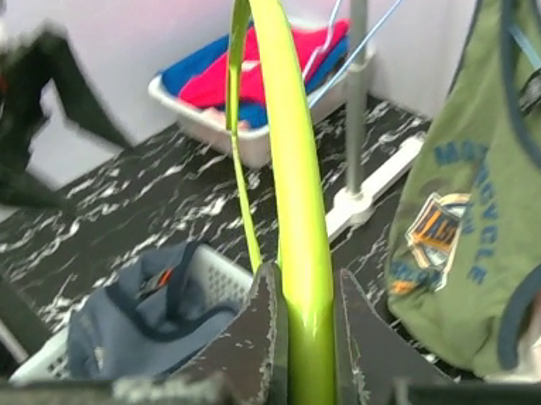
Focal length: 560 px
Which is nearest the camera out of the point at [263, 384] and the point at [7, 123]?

the point at [263, 384]

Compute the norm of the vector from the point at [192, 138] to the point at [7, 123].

23.0 inches

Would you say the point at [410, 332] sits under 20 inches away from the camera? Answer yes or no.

no

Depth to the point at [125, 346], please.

23.3 inches

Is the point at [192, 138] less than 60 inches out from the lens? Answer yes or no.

yes

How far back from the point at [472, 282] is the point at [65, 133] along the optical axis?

17.4 inches

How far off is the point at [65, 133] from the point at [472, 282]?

29.2 inches

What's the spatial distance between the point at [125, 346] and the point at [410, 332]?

13.4 inches

